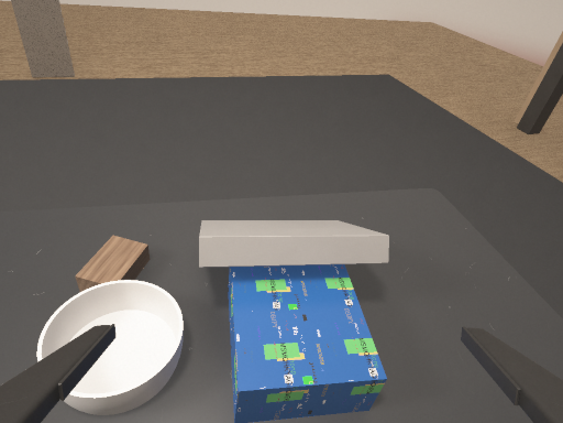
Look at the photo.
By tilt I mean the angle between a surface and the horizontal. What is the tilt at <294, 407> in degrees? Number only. 90
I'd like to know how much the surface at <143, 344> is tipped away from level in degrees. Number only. 0
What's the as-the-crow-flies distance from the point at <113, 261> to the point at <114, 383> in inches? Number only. 3.8
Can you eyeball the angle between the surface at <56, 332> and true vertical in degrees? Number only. 4
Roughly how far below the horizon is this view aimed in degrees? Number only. 38
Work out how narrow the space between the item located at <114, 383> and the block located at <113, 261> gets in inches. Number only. 0.2
